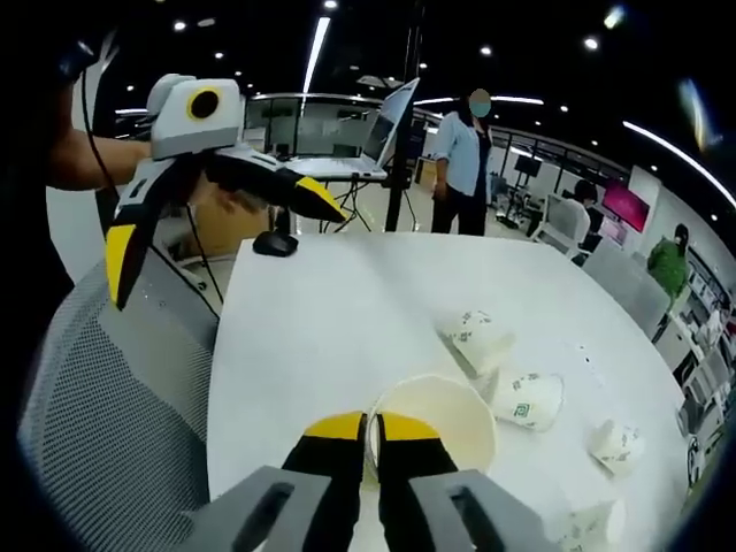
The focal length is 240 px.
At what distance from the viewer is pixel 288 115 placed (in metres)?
4.793

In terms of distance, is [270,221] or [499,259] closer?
[499,259]

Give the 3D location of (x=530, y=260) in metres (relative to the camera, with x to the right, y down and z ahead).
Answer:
(0.524, -0.118, 0.655)

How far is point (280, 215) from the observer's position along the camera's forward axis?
2.072m

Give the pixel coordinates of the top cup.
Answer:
(444, 420)

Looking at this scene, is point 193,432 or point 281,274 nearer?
point 193,432

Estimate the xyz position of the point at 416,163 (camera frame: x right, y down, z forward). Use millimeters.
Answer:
(1179, -3288, 5271)

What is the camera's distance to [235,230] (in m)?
1.656

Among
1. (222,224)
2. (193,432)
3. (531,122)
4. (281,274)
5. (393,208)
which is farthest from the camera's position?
(531,122)

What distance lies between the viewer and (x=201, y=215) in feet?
4.695

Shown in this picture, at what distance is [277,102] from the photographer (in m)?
4.542

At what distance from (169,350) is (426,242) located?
0.586 meters

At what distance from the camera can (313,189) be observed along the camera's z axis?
0.584 feet

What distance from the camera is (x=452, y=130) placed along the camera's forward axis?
45.25 inches

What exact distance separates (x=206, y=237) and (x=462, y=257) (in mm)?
1850

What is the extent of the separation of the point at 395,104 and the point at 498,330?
1.818ft

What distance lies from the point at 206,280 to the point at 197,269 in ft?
0.712

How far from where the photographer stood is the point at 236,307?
1.074ft
